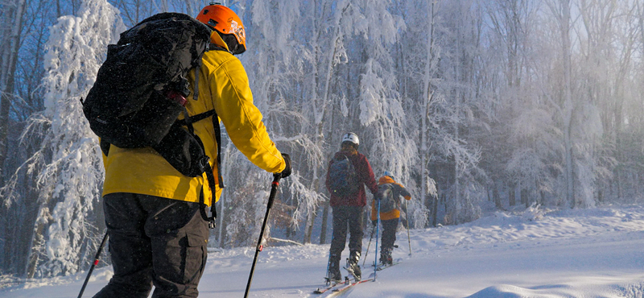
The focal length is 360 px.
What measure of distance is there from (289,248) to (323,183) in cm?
1003

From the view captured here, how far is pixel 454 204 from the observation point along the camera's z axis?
20359mm

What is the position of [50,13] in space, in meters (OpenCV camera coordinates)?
(-10.44, -5.21, 13.86)

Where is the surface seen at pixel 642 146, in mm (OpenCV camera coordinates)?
(21033, -132, 23641)

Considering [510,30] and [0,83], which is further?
[510,30]

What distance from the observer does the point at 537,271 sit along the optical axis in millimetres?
4000

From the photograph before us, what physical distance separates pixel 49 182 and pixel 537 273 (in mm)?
10919

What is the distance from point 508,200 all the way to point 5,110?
34.3 meters

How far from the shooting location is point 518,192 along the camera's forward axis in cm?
3341

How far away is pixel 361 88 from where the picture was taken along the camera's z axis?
43.8 feet

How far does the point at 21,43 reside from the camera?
12.5 meters

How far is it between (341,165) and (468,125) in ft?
59.8

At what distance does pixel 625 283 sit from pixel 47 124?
12068mm

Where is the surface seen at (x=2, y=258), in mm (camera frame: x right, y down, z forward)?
(-15423, 5271, 17422)

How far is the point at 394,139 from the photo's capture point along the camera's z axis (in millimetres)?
14508

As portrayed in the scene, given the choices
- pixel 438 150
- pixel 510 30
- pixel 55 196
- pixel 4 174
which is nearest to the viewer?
pixel 55 196

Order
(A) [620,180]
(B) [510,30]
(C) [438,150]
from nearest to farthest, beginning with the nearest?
1. (C) [438,150]
2. (B) [510,30]
3. (A) [620,180]

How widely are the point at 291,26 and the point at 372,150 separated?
20.2 feet

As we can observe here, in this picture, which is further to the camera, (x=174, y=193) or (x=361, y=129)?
(x=361, y=129)

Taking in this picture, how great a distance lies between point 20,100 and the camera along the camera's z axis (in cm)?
1200

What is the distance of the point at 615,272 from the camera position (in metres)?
3.58

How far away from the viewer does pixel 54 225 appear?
360 inches
